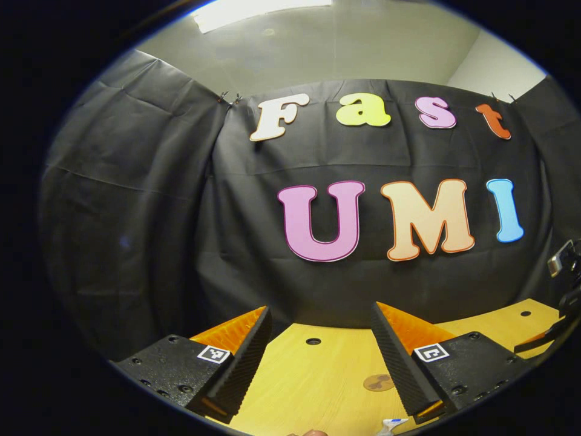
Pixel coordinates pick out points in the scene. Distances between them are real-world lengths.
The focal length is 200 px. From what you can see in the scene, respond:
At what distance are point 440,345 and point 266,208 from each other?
30.27 inches

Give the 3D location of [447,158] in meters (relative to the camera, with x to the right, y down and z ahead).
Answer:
(0.623, -0.285, 0.559)

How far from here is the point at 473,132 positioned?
1.673 ft

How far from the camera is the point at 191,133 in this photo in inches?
33.20

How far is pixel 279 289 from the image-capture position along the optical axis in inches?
29.44

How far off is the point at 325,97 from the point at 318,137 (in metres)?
0.321

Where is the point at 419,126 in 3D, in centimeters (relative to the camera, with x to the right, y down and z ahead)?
(54.4, -46.8, 62.4)

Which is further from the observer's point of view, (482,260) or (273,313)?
(273,313)

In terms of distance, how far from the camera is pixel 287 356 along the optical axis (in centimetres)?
48.1

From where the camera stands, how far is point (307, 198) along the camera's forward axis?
2.385ft

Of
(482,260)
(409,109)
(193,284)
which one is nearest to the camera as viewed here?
(482,260)

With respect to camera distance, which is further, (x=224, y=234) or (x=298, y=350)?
(x=224, y=234)

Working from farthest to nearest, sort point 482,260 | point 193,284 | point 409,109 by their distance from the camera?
point 193,284 > point 409,109 > point 482,260

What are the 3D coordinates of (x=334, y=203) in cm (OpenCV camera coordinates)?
(16.4, -6.0, 70.1)

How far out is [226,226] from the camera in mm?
852

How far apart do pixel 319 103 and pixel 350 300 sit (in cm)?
102.4

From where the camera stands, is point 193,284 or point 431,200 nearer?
point 431,200

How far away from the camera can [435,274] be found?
535mm

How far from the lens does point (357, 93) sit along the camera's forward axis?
29.92 inches

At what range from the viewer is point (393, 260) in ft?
1.984

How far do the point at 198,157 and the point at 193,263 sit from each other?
23.74 inches

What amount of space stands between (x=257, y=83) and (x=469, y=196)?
1.595 m

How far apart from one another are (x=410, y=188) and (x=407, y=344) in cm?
68.2
